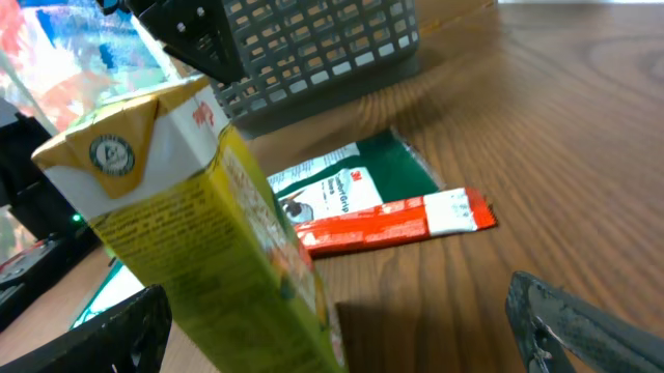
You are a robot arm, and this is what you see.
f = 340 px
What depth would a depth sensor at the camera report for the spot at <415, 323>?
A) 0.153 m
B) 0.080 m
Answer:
A) 0.153 m
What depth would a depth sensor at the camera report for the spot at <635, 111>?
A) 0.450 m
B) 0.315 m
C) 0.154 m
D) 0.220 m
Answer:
D) 0.220 m
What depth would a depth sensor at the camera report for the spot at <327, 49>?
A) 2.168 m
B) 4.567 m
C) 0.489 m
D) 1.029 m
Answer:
C) 0.489 m
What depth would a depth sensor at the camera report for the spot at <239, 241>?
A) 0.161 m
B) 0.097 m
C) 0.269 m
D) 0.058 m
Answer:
B) 0.097 m
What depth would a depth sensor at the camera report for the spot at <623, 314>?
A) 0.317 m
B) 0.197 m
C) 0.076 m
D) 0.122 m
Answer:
D) 0.122 m
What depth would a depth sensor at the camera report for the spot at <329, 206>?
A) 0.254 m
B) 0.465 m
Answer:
A) 0.254 m
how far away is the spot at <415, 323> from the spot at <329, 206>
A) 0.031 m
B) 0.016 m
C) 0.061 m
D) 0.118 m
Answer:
D) 0.118 m
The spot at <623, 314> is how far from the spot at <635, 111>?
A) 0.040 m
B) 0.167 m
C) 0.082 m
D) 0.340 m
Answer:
B) 0.167 m
